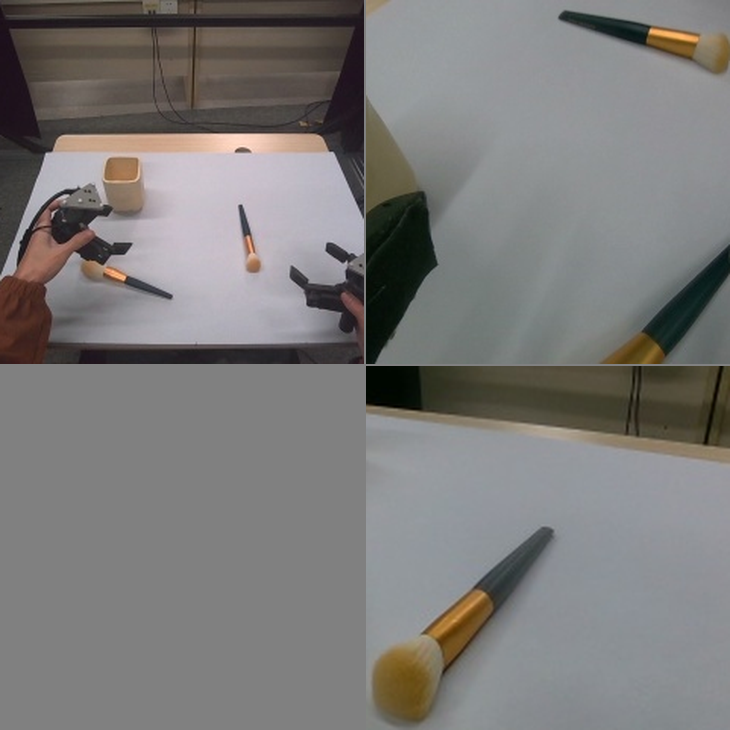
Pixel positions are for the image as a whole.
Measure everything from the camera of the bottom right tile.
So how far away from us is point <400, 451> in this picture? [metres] 0.471 m
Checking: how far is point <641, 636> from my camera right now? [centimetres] 23.8 cm
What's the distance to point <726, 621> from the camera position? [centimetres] 24.9 cm
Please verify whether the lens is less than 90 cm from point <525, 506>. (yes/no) yes
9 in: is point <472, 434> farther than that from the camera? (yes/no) yes
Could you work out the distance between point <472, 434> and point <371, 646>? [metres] 0.336 m
